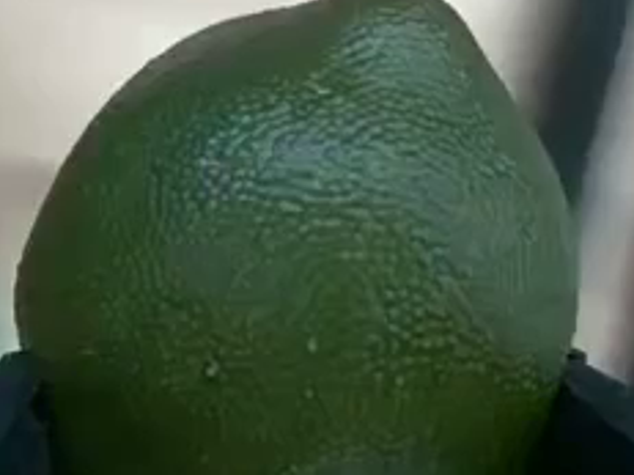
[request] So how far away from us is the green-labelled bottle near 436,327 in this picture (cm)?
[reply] No green-labelled bottle in this image
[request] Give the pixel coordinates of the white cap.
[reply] Can't see any white cap
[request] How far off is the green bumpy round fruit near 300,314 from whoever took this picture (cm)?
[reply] Approx. 8.3 cm
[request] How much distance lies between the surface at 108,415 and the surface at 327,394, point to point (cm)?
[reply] Approx. 2.2 cm
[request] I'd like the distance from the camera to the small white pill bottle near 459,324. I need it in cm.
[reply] Small white pill bottle not visible
